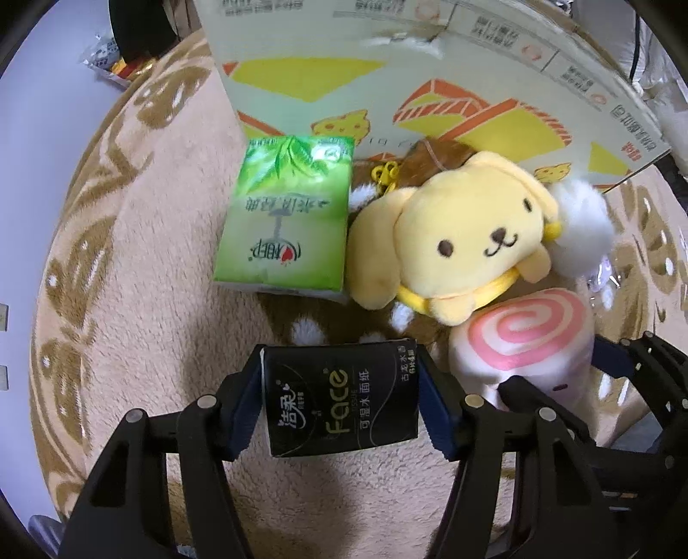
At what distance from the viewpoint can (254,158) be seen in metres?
0.109

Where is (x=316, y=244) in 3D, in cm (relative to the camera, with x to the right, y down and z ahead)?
(-0.9, -1.4, 10.0)

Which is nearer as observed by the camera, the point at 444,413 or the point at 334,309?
the point at 444,413

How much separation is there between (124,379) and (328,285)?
0.459 ft

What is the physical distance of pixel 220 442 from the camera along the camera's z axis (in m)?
0.061

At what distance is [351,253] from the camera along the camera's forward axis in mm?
111

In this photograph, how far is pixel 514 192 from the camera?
0.094m

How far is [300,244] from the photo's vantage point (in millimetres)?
99

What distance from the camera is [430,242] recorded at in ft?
0.322

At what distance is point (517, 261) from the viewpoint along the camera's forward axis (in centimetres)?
10.0

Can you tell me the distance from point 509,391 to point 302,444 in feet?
0.284

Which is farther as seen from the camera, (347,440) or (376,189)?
(376,189)

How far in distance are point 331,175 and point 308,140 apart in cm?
2.4

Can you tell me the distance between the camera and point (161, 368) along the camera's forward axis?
116mm

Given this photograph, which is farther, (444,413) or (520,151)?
(520,151)

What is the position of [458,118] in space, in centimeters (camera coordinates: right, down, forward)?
(5.2, -7.2, 9.3)

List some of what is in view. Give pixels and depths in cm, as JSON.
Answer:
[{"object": "beige patterned rug", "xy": [151, 301], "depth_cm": 12.4}, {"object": "yellow dog plush", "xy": [465, 241], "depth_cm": 9.5}, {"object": "black tissue pack", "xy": [340, 409], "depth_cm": 9.2}, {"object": "green tissue pack", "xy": [284, 219], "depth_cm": 10.1}]

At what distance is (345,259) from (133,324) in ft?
0.425
